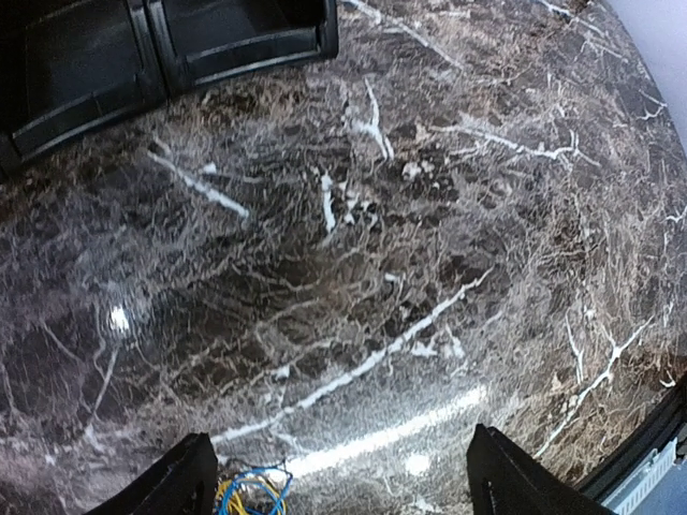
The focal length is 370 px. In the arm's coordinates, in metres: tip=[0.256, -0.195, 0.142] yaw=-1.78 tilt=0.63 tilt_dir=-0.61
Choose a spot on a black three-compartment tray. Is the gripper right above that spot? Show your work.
Black three-compartment tray: pixel (87, 64)
Where the gripper would land: (282, 379)
Error right in the image: about -0.161 m
Error up in the image: about 0.224 m
Image right, in the arm's axes = (cos(yaw), sin(yaw)) = (cos(-1.78), sin(-1.78)) = (-0.208, -0.978)
Image up, in the arm's axes = (-sin(yaw), cos(yaw)) = (0.978, -0.208)
Move = error right * image right + error up * image up = -0.161 * (-0.208, -0.978) + 0.224 * (0.978, -0.208) = (0.253, 0.111) m
Goal = tip + move = (0.256, -0.195) + (0.253, 0.111) = (0.509, -0.084) m
Distance to move = sqrt(0.253^2 + 0.111^2) = 0.276 m
Lined up (within 0.02 m)? 0.276 >= 0.02, so no
